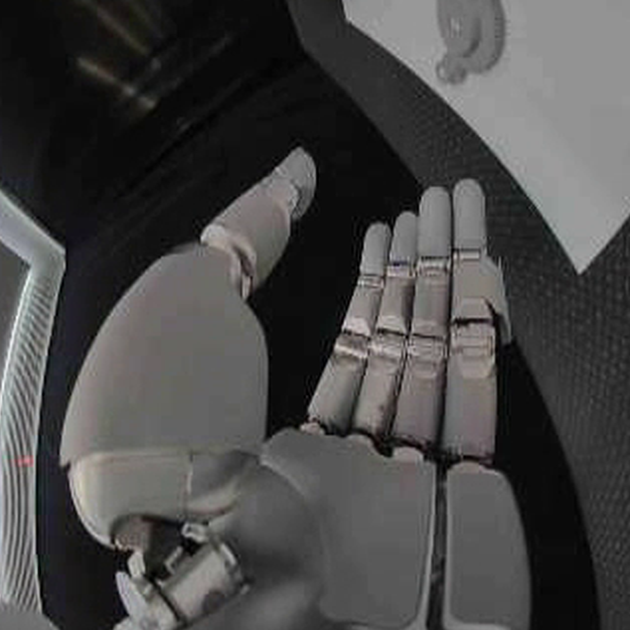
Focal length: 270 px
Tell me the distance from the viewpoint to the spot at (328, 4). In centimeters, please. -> approx. 34.3 centimeters
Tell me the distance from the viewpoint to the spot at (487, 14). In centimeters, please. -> approx. 10.9 centimeters
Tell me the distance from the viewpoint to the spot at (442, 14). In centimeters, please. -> approx. 13.9 centimeters
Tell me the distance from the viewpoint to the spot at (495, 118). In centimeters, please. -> approx. 16.8 centimeters
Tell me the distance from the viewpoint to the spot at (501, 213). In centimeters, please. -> approx. 22.5 centimeters
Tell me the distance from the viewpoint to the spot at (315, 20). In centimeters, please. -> approx. 44.7 centimeters
